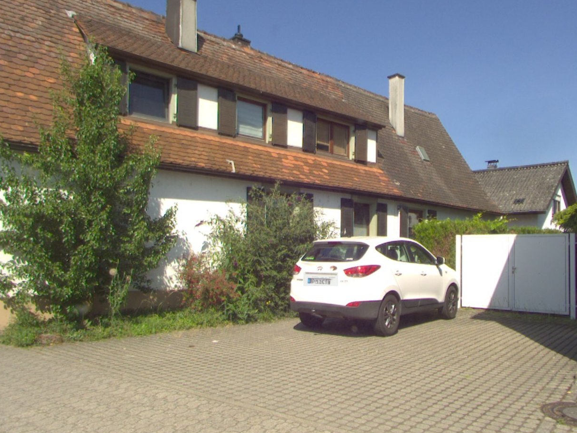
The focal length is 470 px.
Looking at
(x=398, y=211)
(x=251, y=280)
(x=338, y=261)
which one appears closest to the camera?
(x=338, y=261)

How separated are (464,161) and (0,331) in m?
18.4

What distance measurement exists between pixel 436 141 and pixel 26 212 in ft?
55.0

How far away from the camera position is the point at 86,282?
8110mm

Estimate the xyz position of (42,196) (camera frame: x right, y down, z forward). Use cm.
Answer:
(-402, -31, 794)

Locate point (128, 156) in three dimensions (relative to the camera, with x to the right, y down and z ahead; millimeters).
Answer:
(-3052, -1100, 9193)

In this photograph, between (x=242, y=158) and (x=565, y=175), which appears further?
(x=565, y=175)

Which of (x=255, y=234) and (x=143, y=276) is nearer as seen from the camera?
(x=143, y=276)

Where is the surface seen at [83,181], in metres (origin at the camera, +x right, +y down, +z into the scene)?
(-3.54, -0.57, 8.32)

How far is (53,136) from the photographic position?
804 cm

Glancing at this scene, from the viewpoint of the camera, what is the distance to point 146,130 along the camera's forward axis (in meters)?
10.4

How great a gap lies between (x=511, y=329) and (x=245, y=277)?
17.6 feet

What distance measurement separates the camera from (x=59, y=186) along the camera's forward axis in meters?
7.59

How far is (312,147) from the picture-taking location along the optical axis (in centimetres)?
1365

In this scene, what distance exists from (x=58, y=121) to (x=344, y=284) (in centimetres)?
558

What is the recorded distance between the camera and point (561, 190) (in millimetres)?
25339

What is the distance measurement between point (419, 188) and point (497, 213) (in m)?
4.66

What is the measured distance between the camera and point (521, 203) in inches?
887

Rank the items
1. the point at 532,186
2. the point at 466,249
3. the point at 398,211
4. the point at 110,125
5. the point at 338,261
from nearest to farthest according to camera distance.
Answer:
the point at 338,261 < the point at 110,125 < the point at 466,249 < the point at 398,211 < the point at 532,186

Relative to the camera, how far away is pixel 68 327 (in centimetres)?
800

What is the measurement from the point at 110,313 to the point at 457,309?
6.98 metres

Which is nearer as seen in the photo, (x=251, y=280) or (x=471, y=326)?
(x=471, y=326)

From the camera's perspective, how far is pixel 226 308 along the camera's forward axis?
9.04 meters
